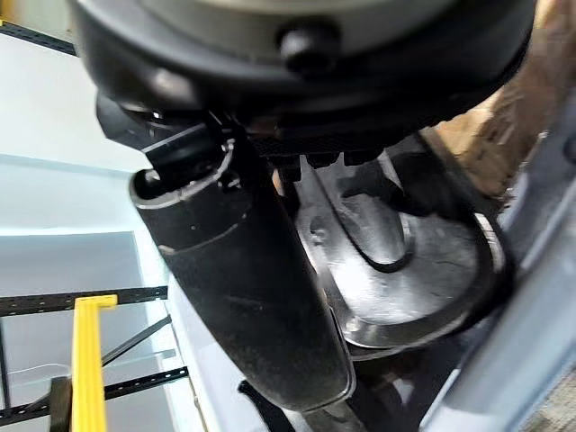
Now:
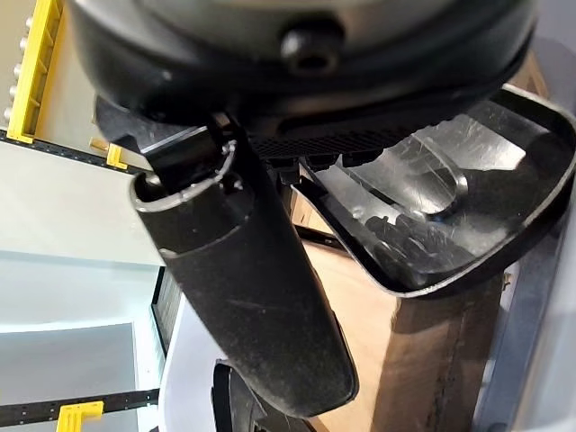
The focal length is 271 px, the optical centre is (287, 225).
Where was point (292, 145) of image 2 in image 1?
on the gripper
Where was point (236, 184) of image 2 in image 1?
on the gripper
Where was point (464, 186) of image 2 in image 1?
hidden
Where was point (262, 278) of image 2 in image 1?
on the gripper
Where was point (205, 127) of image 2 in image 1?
on the gripper
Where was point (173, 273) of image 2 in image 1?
on the gripper
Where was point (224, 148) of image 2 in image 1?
on the gripper
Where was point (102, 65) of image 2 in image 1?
on the gripper
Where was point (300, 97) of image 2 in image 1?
on the gripper
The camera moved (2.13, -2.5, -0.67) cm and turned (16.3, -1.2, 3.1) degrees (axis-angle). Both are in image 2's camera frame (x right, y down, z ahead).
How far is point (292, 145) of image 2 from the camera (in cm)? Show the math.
Match in image 1: it moves with the camera, so can't triangulate
Depth by eye ≈ 6.8 cm
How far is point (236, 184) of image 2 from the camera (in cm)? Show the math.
Match in image 1: it moves with the camera, so can't triangulate
Depth by eye ≈ 5.8 cm
